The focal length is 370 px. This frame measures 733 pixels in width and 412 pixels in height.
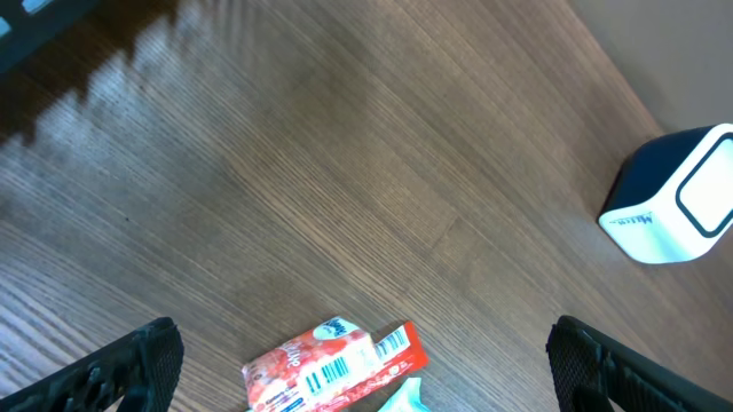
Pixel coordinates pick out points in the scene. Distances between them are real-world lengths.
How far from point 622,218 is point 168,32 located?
0.413m

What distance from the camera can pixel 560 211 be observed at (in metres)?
0.363

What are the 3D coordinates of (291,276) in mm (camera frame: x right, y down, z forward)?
(-52, 48, 255)

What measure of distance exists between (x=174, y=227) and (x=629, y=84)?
49.4 cm

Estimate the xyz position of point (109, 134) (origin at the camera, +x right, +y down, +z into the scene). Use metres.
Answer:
(-0.155, -0.044, 0.221)

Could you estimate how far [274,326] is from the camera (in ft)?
0.811

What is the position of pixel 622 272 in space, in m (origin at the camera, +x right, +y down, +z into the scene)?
(0.271, 0.070, 0.391)

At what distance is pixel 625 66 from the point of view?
1.380 feet

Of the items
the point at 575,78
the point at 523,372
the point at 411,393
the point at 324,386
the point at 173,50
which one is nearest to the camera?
the point at 324,386

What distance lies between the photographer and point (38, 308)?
200mm

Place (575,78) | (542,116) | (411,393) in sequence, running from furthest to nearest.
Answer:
(575,78), (542,116), (411,393)

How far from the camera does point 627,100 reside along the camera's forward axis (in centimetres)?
42.3

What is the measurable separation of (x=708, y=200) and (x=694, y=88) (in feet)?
0.465

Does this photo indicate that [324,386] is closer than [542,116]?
Yes

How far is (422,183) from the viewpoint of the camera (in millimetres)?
304

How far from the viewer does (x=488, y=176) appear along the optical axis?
332 mm

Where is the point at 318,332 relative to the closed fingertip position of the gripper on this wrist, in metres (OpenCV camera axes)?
(-0.030, 0.048, 0.145)

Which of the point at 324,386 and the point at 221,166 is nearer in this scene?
the point at 324,386

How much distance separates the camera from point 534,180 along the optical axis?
0.354m

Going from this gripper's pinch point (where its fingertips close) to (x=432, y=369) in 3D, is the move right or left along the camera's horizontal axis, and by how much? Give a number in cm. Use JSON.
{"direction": "right", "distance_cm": 5.2}

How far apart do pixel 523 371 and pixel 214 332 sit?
0.261 meters

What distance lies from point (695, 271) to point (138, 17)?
0.614 m

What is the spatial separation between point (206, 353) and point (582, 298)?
340 millimetres

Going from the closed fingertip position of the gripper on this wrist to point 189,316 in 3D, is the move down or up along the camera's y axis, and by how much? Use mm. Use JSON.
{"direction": "down", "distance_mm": 34}

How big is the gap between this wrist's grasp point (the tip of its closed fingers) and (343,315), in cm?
17.8

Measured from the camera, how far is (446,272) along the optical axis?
12.00 inches
